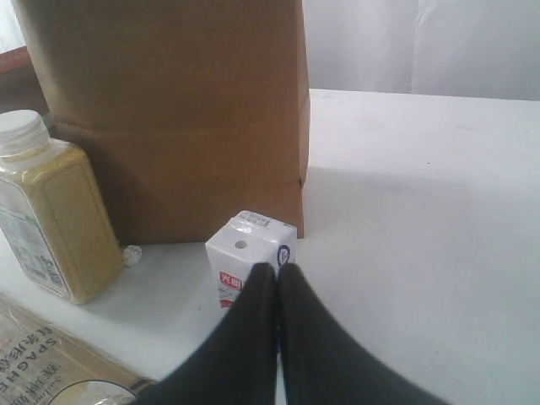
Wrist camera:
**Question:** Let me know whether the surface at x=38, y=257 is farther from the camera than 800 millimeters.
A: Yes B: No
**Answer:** B: No

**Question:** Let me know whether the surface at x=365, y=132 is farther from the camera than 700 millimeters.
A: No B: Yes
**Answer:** A: No

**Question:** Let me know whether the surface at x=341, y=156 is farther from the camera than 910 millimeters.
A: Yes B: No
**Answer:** B: No

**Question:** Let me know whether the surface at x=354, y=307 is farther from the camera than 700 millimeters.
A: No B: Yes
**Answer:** A: No

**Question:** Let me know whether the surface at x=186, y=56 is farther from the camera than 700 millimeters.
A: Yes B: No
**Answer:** B: No

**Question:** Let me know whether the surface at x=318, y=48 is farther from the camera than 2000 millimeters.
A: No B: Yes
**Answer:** A: No

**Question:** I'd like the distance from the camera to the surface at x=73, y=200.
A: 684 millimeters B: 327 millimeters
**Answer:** B: 327 millimeters

